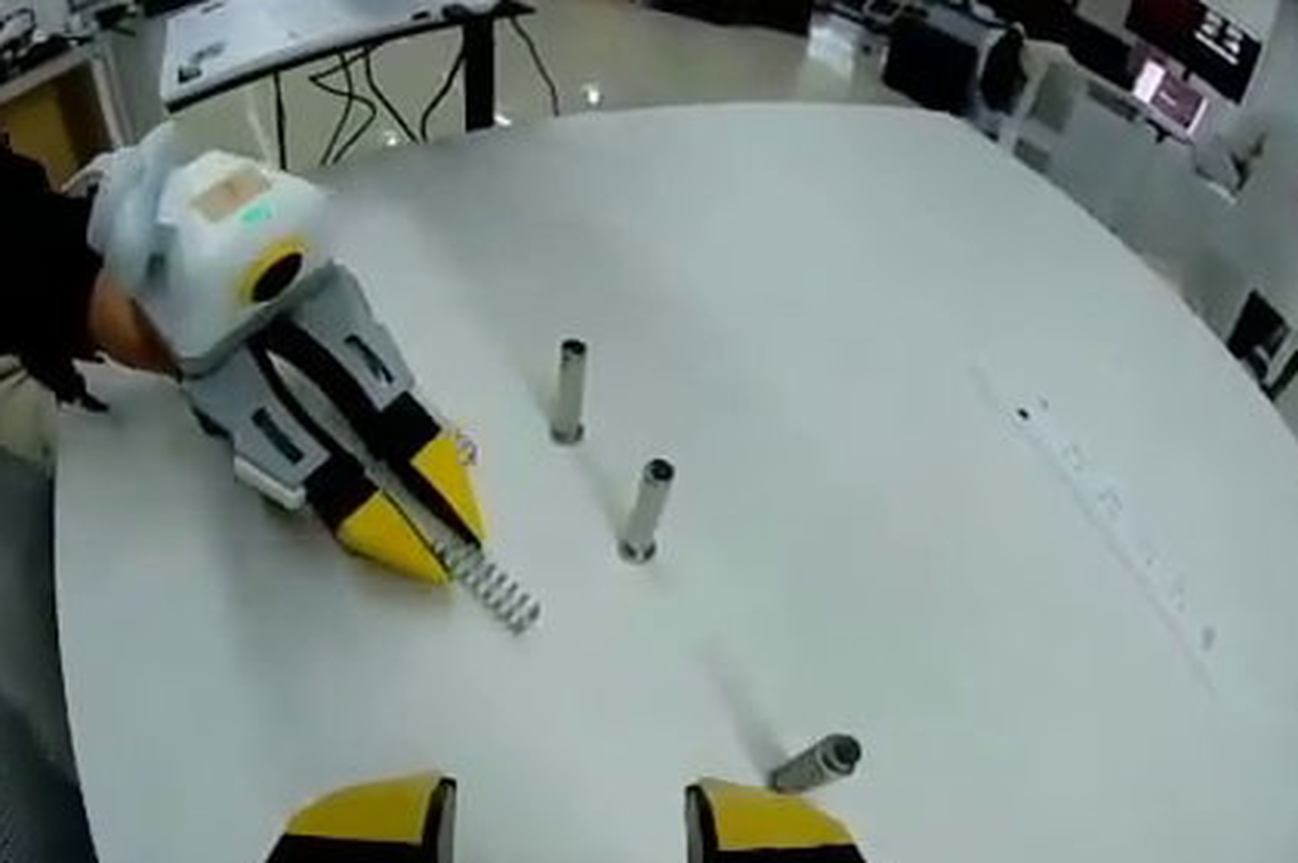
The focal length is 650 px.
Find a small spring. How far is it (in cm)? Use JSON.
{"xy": [473, 568], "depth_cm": 27.7}
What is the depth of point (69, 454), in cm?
31.1
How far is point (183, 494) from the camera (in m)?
0.298
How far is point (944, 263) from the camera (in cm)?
47.2
